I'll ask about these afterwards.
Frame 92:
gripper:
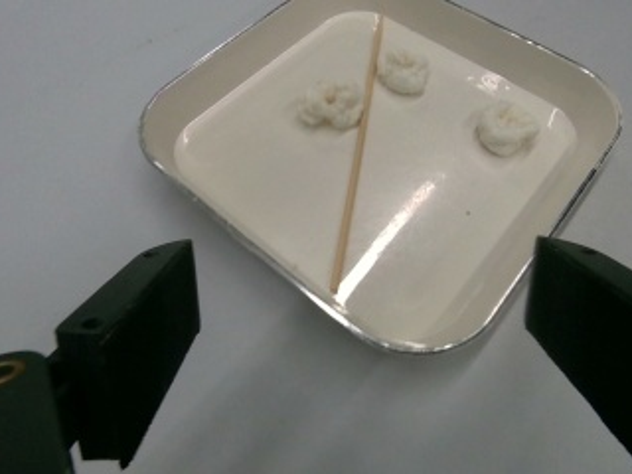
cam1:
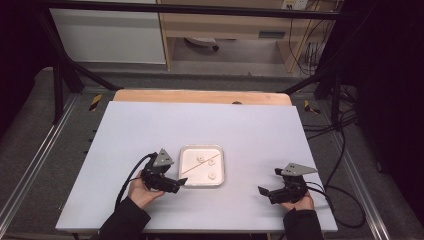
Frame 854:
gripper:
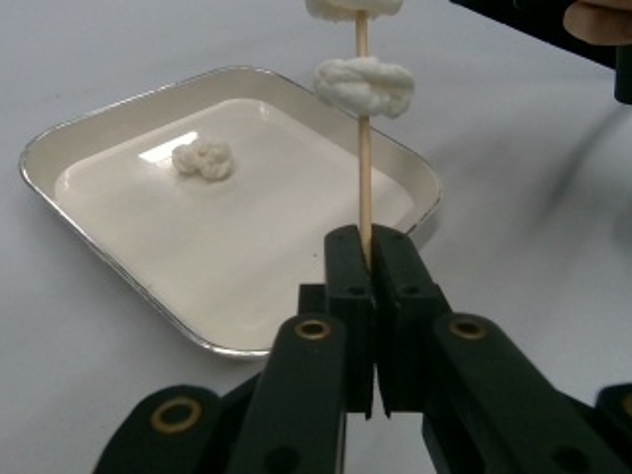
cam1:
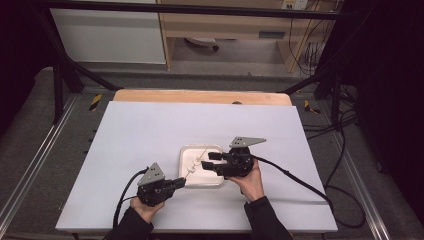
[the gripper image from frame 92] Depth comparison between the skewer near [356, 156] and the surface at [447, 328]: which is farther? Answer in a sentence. It's the skewer near [356, 156].
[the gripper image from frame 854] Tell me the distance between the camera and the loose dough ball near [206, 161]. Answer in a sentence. I'd say 20.4 cm.
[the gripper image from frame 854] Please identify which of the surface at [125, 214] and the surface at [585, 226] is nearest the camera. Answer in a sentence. The surface at [125, 214] is in front.
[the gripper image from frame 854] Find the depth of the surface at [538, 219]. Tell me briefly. Somewhere near 23.8 cm.
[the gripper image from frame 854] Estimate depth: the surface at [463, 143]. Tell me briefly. Roughly 28.0 cm from the viewpoint.
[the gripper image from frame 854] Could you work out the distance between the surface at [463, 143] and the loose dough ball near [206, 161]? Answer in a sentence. They're about 16.8 cm apart.
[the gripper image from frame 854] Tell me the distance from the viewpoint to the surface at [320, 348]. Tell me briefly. Depth: 6.6 cm.
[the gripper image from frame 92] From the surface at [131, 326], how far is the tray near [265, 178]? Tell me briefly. Close to 11.0 cm.
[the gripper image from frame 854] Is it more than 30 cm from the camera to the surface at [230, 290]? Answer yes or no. no
